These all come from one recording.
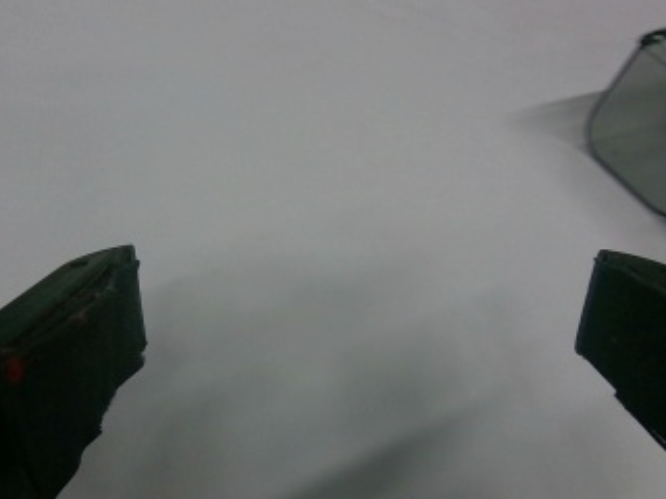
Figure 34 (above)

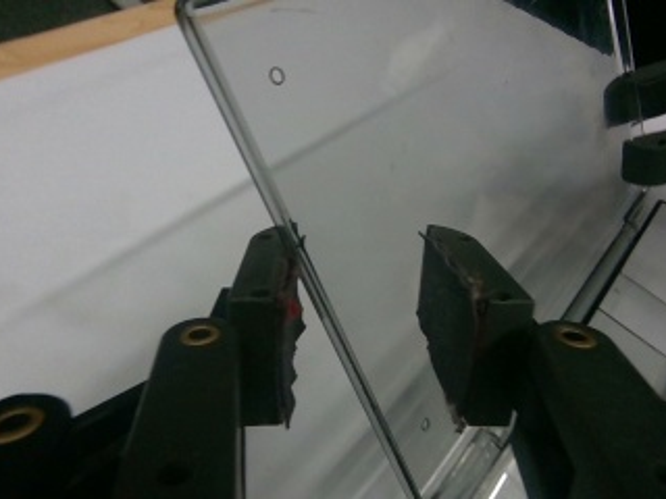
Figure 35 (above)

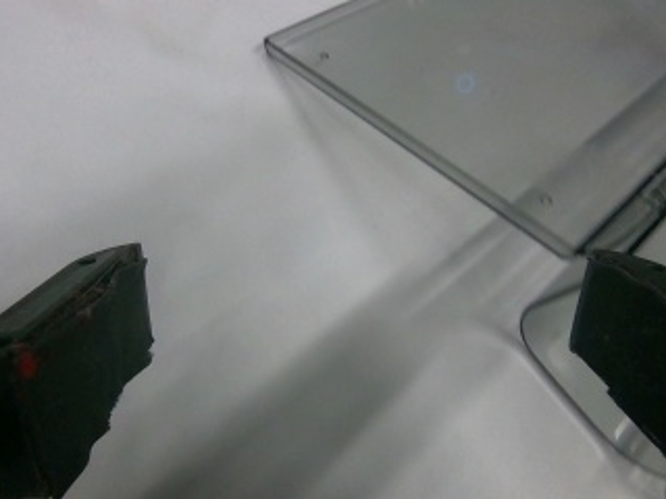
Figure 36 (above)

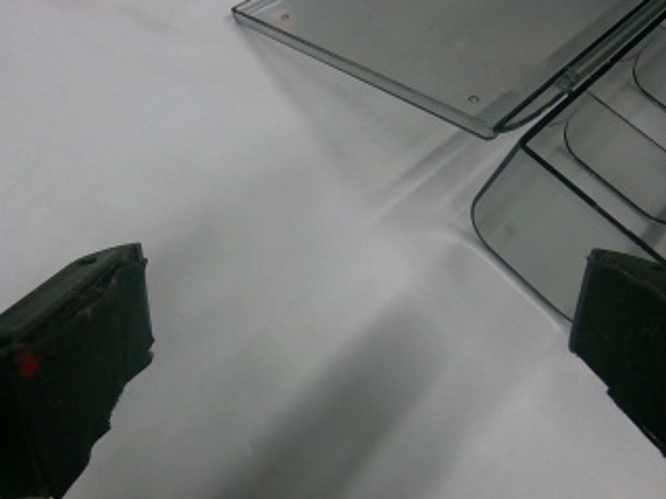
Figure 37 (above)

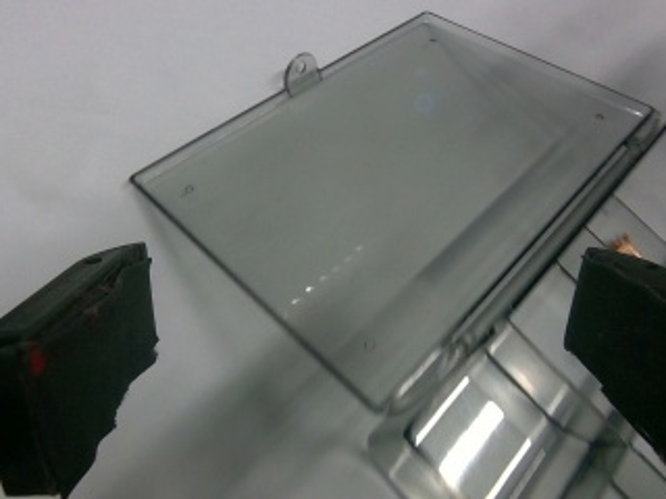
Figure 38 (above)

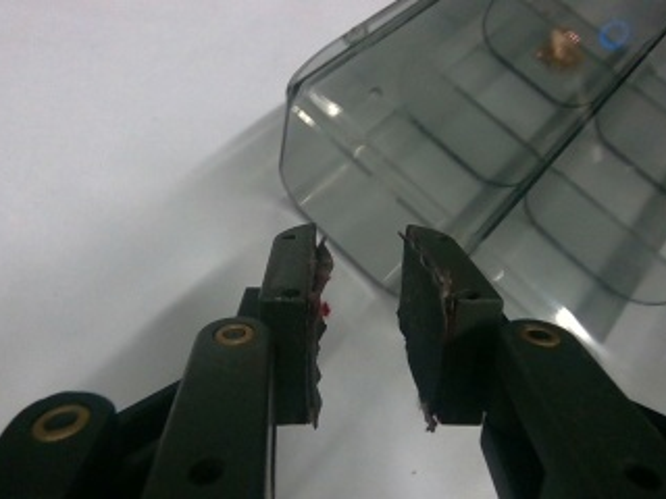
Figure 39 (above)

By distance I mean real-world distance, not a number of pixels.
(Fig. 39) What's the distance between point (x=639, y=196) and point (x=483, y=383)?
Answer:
5.8 inches
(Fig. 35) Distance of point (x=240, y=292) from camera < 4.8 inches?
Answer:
yes
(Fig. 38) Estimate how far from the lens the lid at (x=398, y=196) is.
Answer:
Looks like 7.8 inches.
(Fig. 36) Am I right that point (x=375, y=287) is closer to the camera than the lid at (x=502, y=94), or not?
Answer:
yes
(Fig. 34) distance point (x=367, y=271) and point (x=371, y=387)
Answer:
Roughly 1.5 inches in a straight line.
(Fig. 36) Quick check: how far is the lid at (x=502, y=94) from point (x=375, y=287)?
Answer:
approx 4.0 inches
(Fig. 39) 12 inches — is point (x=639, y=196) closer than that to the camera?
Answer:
yes
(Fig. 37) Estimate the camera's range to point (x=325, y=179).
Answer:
6.3 inches from the camera.
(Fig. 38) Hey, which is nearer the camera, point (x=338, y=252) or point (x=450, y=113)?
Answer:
I'd say point (x=338, y=252).
